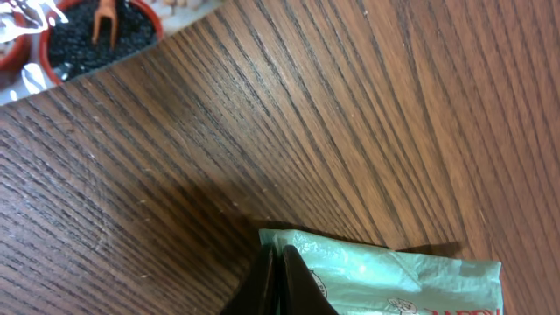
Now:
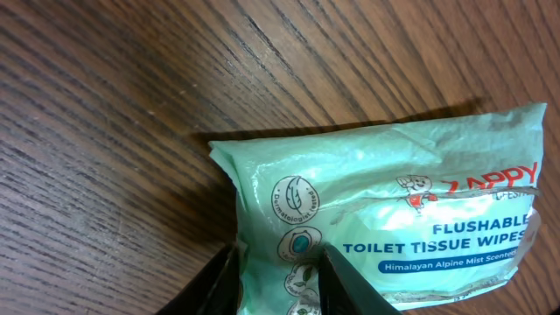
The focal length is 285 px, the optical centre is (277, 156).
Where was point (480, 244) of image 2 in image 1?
out of view
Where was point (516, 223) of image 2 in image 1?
out of view
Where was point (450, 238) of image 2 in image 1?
out of view
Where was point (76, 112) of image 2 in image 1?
[176, 198]
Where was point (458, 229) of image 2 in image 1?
out of view
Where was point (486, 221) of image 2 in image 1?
out of view
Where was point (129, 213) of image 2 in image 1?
[192, 285]
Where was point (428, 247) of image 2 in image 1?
out of view
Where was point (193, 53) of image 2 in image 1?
[281, 160]
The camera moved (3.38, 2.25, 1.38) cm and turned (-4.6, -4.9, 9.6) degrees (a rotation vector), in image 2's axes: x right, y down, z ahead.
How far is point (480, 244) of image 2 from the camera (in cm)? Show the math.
Match in image 1: out of view, so can't triangulate
Depth: about 10.1 cm
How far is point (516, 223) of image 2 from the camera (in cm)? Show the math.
Match in image 1: out of view, so can't triangulate
Depth: about 10.1 cm
